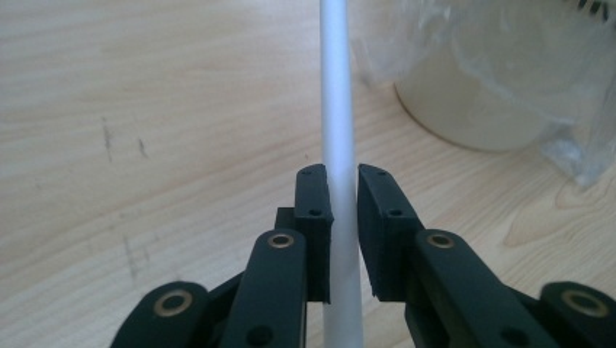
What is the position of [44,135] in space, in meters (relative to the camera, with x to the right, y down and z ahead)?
(-0.185, -0.027, 0.219)

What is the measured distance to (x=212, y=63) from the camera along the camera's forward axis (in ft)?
0.89

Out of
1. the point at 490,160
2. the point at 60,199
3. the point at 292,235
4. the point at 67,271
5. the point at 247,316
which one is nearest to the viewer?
the point at 247,316

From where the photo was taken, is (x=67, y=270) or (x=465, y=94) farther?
(x=465, y=94)

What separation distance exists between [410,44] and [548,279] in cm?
17.1

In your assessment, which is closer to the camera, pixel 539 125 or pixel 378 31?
pixel 539 125

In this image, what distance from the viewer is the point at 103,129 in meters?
0.23

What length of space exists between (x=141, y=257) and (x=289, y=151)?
0.377 ft

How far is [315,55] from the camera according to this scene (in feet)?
0.94

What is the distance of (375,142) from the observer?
238mm

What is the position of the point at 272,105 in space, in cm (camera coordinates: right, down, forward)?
(-2.9, -5.5, 25.1)

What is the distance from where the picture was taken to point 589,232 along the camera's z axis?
0.697 ft

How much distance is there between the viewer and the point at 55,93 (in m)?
0.24

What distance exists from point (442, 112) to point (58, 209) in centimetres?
25.9

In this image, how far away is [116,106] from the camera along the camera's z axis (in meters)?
0.24

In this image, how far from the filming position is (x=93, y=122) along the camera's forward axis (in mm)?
228

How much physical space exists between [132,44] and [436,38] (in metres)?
0.25

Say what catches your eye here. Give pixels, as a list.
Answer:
- stick (337, 109)
